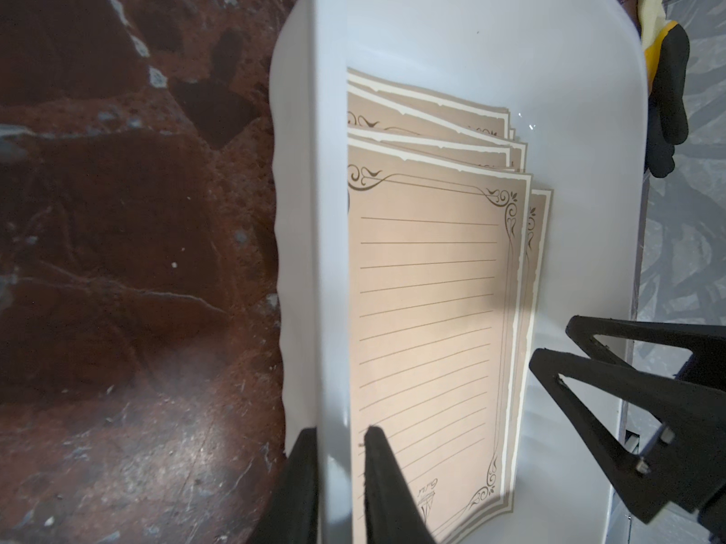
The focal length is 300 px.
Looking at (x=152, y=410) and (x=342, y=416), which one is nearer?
(x=342, y=416)

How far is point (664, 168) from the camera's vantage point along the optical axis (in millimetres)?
483

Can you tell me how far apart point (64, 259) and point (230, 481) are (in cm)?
10.7

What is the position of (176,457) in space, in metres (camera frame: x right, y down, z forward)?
(-0.075, 0.070, 0.118)

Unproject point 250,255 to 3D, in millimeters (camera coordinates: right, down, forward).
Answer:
(-49, -7, 129)

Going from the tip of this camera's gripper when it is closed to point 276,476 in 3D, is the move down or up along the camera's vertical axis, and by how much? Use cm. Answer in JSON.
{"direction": "down", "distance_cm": 4.3}

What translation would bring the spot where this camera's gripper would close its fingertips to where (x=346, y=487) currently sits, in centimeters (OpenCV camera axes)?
(0.2, 0.2, -1.6)

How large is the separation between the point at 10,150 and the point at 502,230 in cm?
24.4

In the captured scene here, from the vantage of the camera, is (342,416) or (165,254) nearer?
(342,416)

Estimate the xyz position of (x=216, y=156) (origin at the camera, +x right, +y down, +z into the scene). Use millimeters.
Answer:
(-58, -43, 117)

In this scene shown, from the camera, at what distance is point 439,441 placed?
0.206 m

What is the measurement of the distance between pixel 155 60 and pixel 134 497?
0.494ft

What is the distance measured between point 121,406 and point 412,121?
0.580ft

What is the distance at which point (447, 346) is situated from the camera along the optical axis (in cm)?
20.0

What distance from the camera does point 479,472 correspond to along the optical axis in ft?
0.774

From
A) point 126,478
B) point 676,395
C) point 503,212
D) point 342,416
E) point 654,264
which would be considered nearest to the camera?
point 342,416

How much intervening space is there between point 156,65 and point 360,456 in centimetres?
18.9

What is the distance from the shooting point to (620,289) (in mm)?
219

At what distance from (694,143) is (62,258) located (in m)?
0.800

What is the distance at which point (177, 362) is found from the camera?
115mm

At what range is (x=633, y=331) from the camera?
20.2cm

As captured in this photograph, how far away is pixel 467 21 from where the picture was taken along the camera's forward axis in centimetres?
14.5

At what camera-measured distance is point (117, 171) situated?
0.322 ft

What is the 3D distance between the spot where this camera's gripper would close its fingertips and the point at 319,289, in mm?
51

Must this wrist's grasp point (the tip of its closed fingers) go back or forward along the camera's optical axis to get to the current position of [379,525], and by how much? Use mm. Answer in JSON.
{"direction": "back", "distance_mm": 33}

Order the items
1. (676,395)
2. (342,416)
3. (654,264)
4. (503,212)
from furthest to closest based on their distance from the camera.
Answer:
(654,264) > (503,212) > (676,395) > (342,416)
